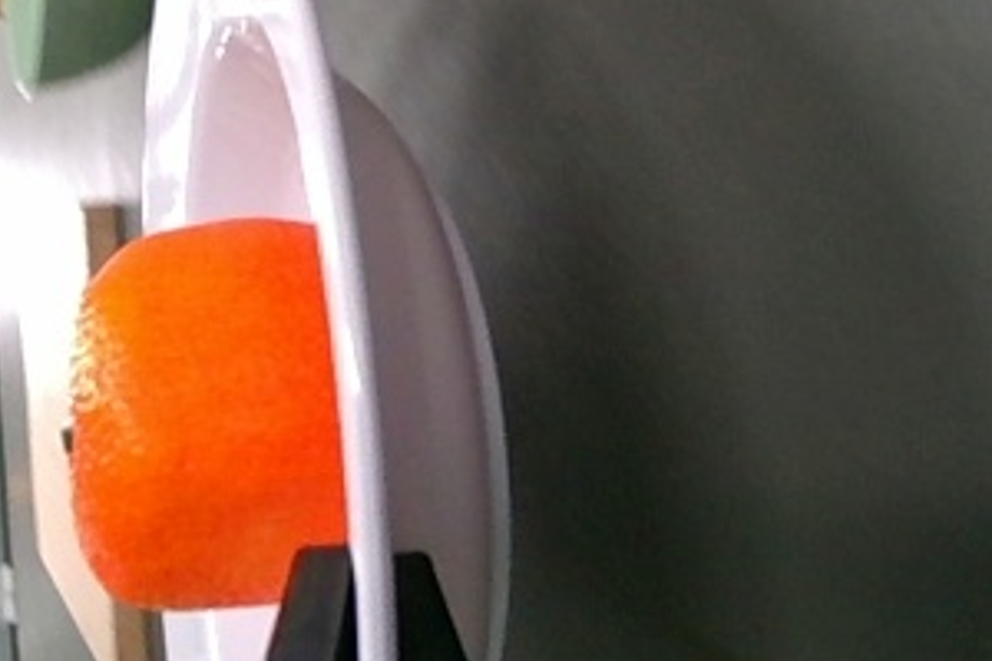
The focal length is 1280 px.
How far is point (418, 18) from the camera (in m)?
0.275
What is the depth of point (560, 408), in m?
0.226
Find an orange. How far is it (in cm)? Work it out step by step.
Location: (206, 441)
Edge pixels: (187, 229), (216, 605)
Size in the image = √((216 - 187)² + (605 - 229)²) = 377 px
True size ≈ 6.1 cm
Depth = focal length · true size / size in the image = 1280 · 6.1 / 377 = 20.7 cm
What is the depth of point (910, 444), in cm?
15.0
